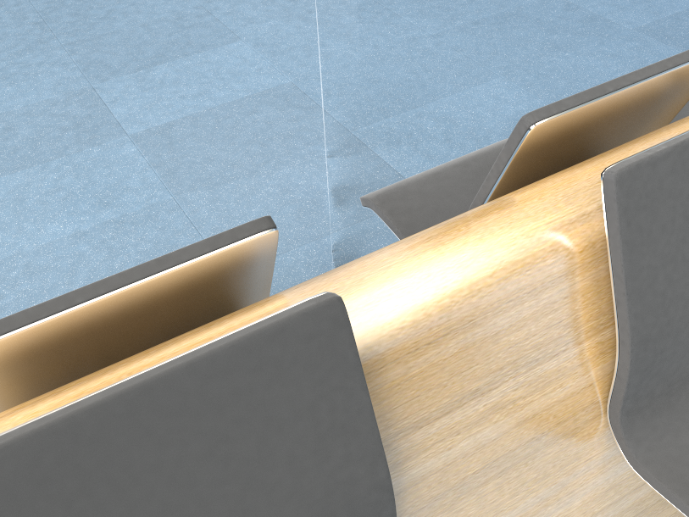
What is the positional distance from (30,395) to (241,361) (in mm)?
417

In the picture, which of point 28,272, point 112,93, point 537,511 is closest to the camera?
point 537,511

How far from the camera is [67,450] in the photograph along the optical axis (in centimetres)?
85

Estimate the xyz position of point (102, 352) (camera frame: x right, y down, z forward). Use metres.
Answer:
(-0.37, 0.14, 1.14)

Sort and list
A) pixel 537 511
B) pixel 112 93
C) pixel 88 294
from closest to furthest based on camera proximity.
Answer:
1. pixel 88 294
2. pixel 537 511
3. pixel 112 93

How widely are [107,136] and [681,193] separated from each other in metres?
2.33

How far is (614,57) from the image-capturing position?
3.28 meters

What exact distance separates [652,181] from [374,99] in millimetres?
2022

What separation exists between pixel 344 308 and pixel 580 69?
102 inches

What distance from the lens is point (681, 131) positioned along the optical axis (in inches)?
55.6

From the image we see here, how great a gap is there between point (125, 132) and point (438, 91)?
4.22ft

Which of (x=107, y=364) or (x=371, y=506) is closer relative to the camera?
(x=371, y=506)

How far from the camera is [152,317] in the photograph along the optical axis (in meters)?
1.12

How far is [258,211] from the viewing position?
8.45ft

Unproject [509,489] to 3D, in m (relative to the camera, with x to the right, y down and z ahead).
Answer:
(0.29, 0.41, 1.32)

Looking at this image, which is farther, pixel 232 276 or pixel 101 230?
pixel 101 230

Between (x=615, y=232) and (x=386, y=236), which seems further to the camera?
(x=386, y=236)

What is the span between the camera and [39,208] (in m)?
2.64

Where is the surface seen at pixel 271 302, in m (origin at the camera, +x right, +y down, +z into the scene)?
(-0.11, 0.07, 1.13)

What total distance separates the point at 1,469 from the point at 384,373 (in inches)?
21.2

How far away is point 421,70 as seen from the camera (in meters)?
3.27

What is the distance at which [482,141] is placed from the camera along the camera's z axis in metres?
2.84

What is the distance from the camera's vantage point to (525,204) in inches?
50.0
